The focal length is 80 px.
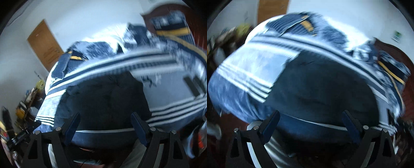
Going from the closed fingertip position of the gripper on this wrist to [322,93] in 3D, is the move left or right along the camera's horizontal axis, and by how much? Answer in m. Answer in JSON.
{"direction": "right", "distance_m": 0.043}

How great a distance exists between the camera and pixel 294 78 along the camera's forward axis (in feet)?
0.848

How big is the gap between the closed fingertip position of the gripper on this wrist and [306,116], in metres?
0.124

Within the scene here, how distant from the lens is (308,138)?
24.6 centimetres

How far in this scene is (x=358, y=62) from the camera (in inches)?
27.71

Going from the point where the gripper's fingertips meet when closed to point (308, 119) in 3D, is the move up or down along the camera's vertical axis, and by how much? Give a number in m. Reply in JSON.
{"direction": "down", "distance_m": 0.063}

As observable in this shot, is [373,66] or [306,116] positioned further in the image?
[373,66]

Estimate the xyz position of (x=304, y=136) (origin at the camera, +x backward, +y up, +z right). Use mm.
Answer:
(-246, -168, -19)

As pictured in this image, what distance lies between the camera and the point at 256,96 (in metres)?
0.259

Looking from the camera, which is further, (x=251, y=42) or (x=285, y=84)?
(x=251, y=42)

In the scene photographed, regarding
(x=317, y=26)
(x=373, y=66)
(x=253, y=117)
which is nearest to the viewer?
(x=253, y=117)

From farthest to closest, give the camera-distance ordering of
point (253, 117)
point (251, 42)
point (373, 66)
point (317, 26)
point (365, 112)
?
point (373, 66), point (317, 26), point (251, 42), point (365, 112), point (253, 117)

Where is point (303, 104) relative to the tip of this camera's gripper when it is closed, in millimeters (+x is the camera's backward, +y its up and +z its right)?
(-118, -15, -23)

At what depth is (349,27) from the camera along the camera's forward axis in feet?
2.410

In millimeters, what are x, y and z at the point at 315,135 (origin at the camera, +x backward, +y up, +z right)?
(-254, -172, 18)

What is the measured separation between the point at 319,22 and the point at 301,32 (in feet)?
0.814

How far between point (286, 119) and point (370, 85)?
2.198 feet

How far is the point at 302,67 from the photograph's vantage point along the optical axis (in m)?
0.280

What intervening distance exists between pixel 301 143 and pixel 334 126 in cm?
14.2

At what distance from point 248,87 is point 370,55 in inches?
47.79

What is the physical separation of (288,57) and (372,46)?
1172 millimetres

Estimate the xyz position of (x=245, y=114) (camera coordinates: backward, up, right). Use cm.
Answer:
(-21.1, -9.3, -23.9)

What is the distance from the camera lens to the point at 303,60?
0.303 meters

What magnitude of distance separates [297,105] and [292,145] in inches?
5.79

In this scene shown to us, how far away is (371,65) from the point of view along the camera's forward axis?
802 mm

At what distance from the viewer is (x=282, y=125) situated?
0.787 feet

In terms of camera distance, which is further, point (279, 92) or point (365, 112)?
point (365, 112)
